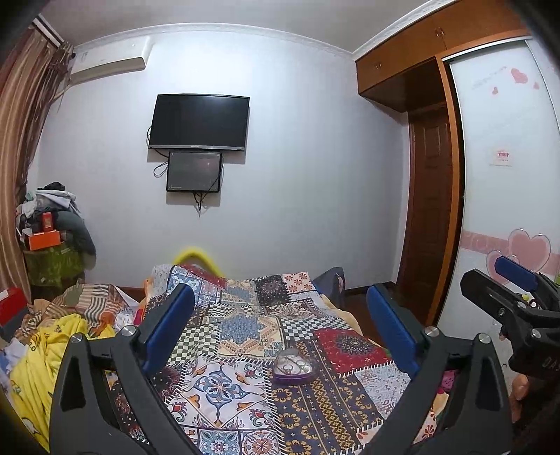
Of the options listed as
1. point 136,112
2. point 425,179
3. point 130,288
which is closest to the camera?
point 130,288

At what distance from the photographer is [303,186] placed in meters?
1.724

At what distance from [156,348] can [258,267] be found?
1.677 m

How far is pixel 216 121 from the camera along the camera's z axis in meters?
1.384

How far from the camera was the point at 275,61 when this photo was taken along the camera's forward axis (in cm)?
148.5

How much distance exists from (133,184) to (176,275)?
40.37 inches

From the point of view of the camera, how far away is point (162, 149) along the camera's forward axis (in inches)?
53.23

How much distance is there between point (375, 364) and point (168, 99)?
1863 millimetres

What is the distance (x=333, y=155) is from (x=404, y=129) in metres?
1.057

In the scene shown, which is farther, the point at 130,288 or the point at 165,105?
the point at 165,105

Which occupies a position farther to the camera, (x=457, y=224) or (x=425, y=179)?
(x=425, y=179)

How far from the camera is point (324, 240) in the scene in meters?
1.856

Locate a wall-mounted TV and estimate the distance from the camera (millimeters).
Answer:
[200,123], 1351 millimeters

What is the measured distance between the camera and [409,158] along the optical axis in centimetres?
195.5

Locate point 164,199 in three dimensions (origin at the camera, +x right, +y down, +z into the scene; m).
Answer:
(-0.865, -0.193, 1.423)

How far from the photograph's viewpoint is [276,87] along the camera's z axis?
1529 mm

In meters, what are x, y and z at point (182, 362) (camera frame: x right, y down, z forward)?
(-0.235, 0.325, 0.396)

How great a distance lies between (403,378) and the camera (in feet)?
1.075

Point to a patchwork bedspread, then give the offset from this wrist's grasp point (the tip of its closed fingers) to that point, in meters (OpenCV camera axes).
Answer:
[245,336], offset (-0.093, 0.256, 0.376)
